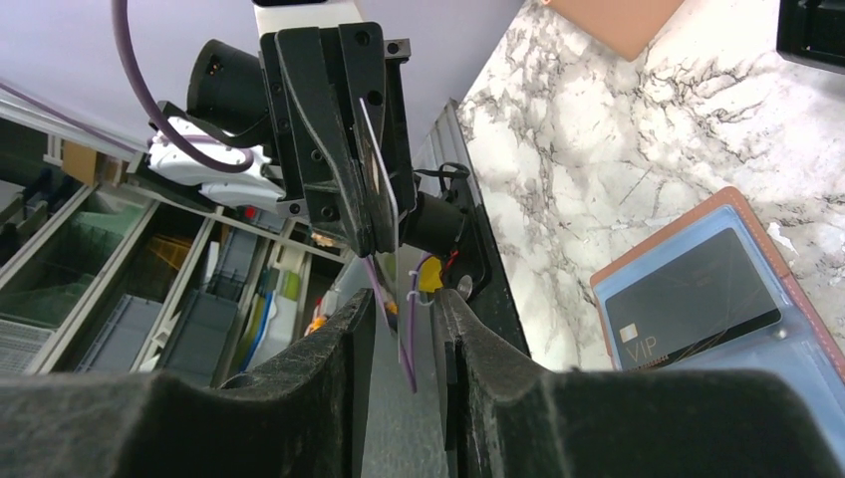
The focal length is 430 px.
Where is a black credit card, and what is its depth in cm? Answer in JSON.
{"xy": [700, 303], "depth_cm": 22.0}
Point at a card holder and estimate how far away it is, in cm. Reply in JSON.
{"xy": [787, 348], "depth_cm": 18.1}
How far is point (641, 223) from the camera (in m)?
0.282
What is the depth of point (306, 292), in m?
2.480
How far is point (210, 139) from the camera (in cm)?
42.2
